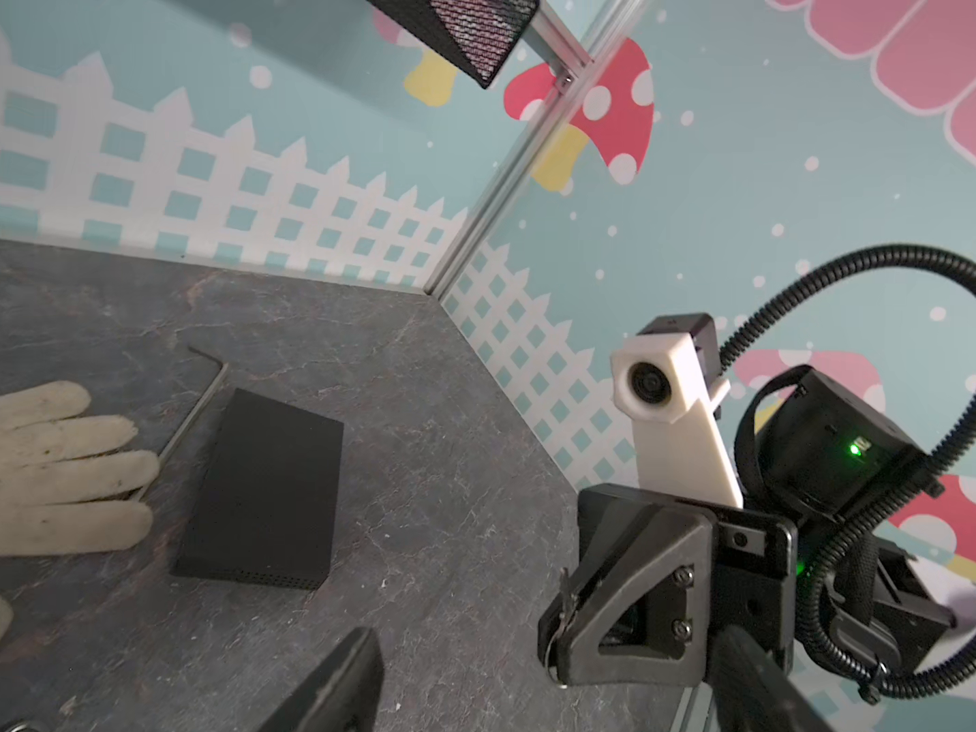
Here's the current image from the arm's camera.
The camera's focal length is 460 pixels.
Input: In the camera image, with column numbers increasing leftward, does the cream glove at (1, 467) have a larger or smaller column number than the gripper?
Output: Larger
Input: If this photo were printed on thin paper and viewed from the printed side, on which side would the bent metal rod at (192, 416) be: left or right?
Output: Left
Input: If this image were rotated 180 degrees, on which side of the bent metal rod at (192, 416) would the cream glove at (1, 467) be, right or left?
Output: Right
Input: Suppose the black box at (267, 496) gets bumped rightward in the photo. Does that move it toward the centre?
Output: Yes
